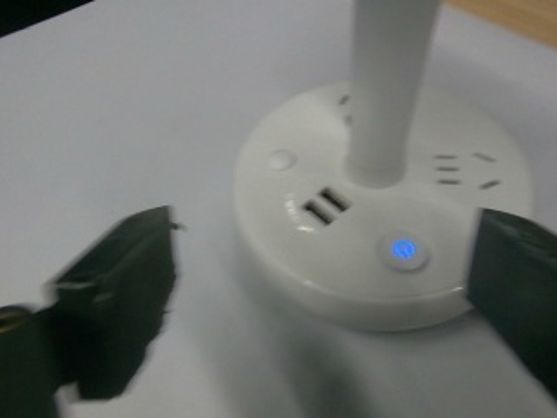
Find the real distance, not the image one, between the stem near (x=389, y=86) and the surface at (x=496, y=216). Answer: approximately 4.9 cm
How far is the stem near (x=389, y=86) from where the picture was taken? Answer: approximately 11.0 cm
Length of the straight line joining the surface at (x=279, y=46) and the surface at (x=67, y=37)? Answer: approximately 17.6 cm
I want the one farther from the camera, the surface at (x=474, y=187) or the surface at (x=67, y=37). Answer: the surface at (x=67, y=37)
